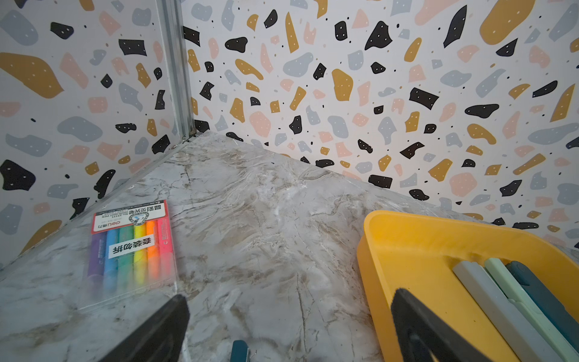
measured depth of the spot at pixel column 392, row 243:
13.5in.
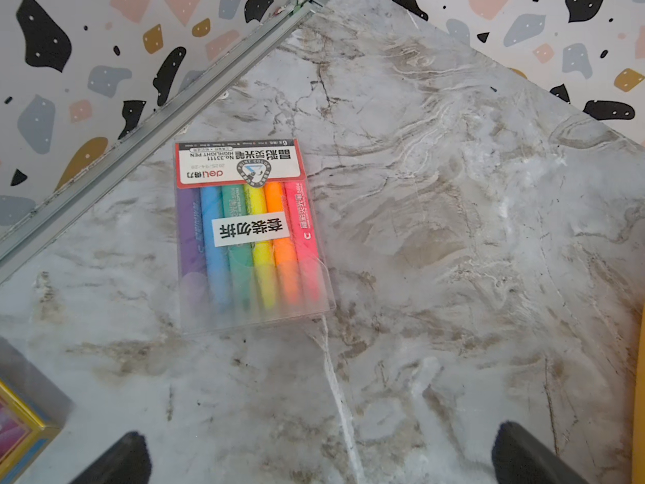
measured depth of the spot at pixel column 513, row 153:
13.2in.
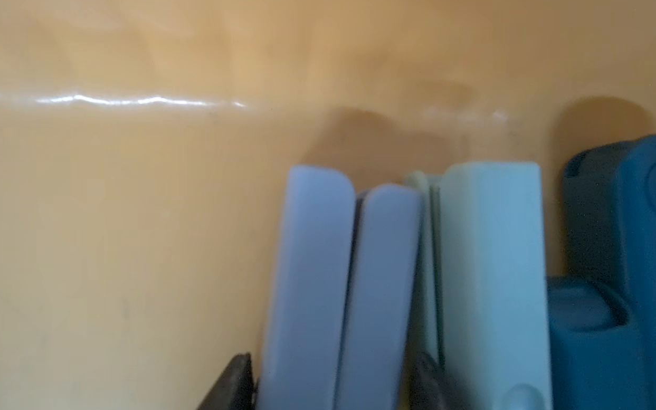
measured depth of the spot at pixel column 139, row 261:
4.0in.
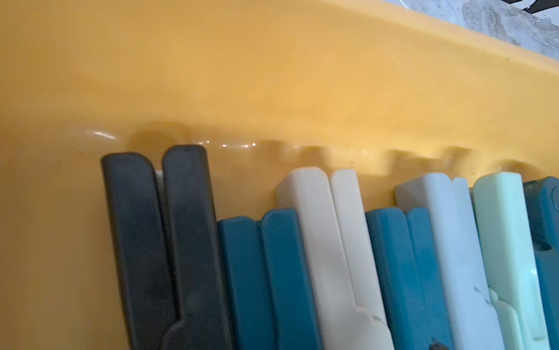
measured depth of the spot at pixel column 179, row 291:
3.3in.
